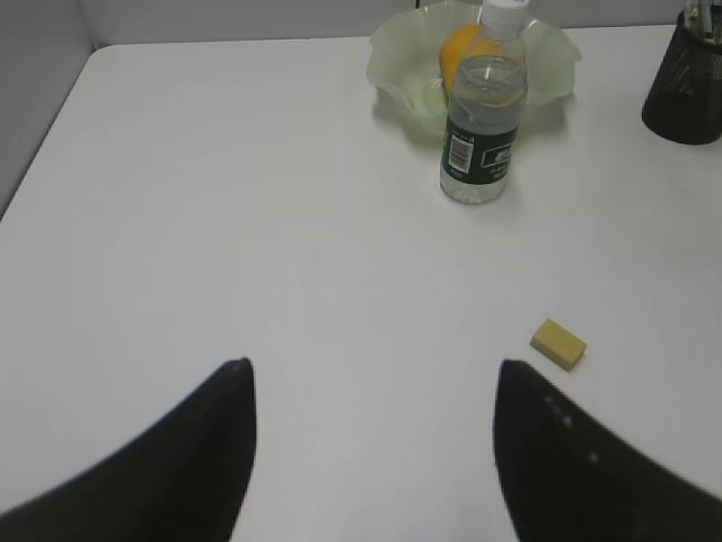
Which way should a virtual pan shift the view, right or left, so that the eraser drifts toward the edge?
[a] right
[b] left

[b]

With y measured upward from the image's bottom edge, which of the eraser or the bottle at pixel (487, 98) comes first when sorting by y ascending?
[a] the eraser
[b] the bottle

[a]

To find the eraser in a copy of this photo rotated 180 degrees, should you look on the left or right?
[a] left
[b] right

[a]

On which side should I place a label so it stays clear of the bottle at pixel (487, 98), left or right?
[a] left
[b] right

[a]

